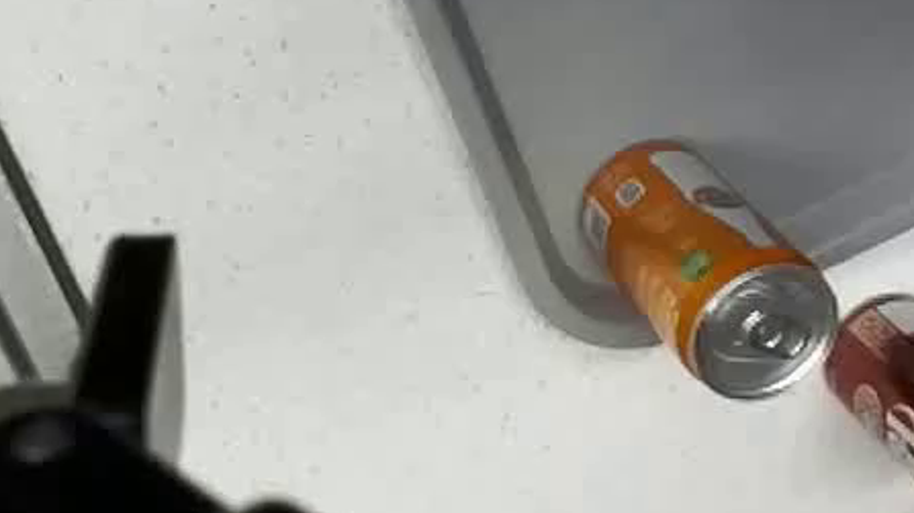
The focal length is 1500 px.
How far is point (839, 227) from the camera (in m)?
0.63
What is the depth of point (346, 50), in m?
0.55
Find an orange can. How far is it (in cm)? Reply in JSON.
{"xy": [720, 281], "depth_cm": 50.9}
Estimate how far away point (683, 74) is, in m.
0.58
